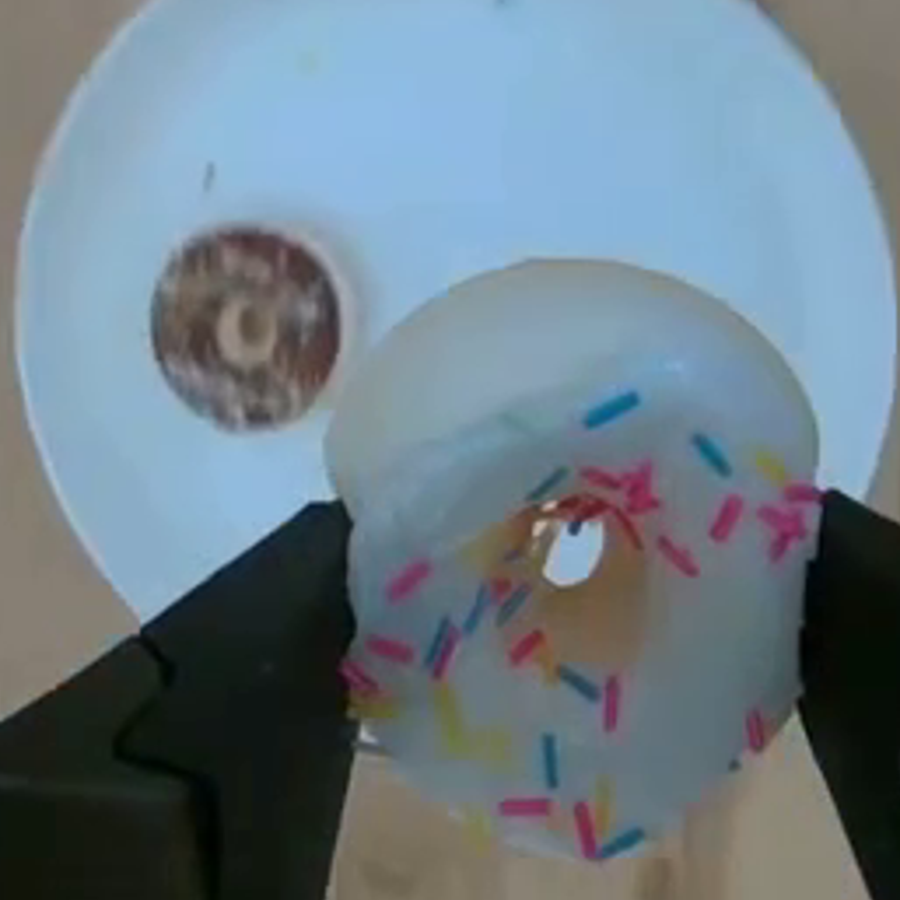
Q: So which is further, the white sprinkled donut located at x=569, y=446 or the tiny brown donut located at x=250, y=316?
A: the tiny brown donut
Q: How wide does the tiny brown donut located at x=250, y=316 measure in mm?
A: 44mm
